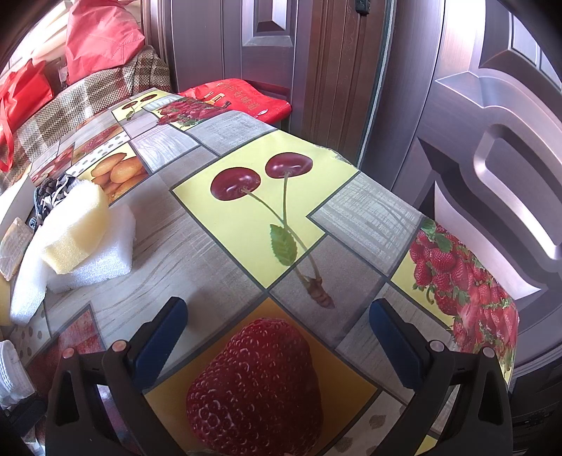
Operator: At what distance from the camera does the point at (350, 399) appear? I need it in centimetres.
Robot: 8.1cm
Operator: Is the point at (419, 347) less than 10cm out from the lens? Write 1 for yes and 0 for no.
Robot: 1
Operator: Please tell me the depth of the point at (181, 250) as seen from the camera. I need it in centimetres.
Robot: 13.0cm
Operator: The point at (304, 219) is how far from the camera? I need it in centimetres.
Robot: 14.2cm
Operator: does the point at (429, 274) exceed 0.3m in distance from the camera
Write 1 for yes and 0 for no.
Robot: 0
